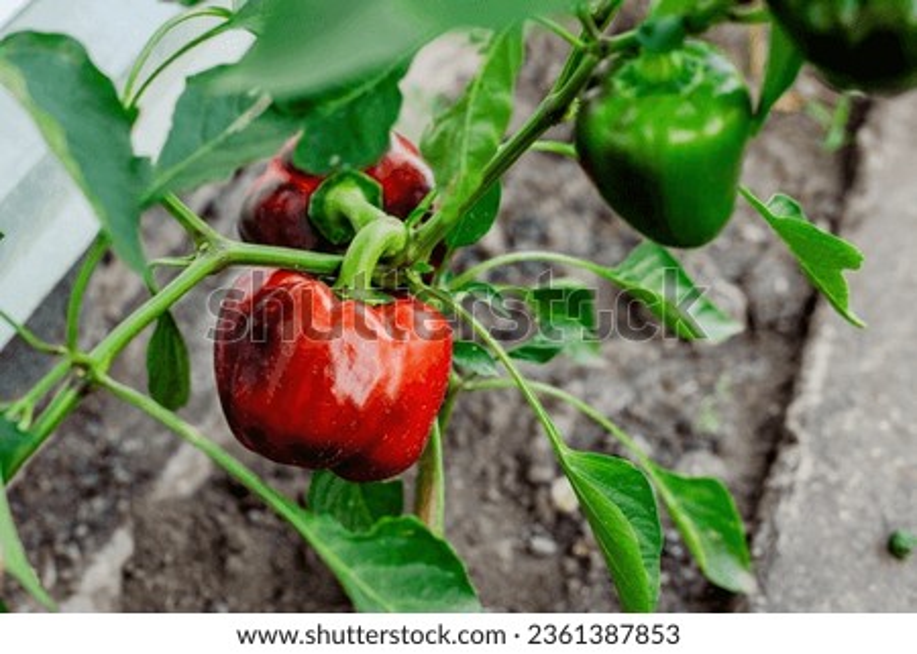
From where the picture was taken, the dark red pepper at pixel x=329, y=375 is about 0.691 metres away.
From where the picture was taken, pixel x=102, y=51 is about 0.775 metres away.
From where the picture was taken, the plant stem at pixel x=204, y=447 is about 0.696 metres away.
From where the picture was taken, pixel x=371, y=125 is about 0.607 metres away.
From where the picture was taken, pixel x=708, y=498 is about 0.843 metres away.
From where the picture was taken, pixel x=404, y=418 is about 0.710 metres away.
